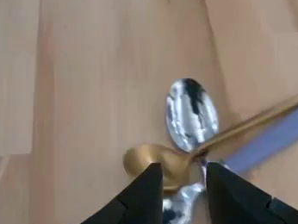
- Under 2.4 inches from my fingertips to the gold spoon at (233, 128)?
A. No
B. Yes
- A.
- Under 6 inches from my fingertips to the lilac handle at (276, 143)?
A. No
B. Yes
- B.
